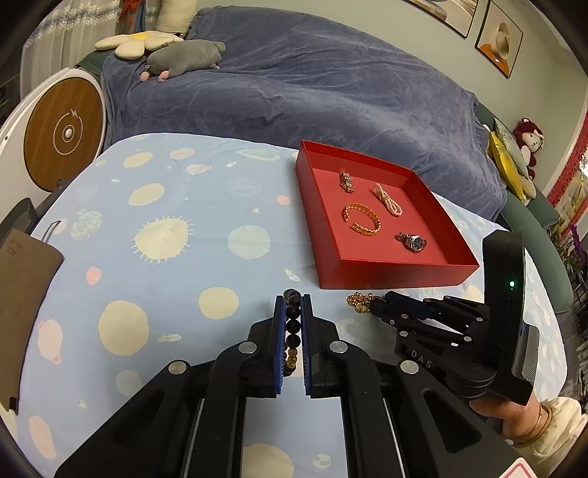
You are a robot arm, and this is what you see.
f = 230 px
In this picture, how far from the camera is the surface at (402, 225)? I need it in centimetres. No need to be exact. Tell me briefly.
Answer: It's about 34 centimeters away.
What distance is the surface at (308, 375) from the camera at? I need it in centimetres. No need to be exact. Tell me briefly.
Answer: Maybe 7 centimeters.
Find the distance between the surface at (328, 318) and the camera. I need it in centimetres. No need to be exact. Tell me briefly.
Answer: About 20 centimeters.
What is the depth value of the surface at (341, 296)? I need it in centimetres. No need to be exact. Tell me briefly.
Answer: It's roughly 22 centimeters from the lens.
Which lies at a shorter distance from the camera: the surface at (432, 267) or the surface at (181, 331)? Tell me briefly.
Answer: The surface at (181, 331) is nearer.
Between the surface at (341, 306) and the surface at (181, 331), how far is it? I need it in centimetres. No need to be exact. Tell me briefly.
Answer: My estimate is 15 centimeters.
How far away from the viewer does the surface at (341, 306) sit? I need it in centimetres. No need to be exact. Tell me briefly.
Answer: I'd estimate 22 centimeters.
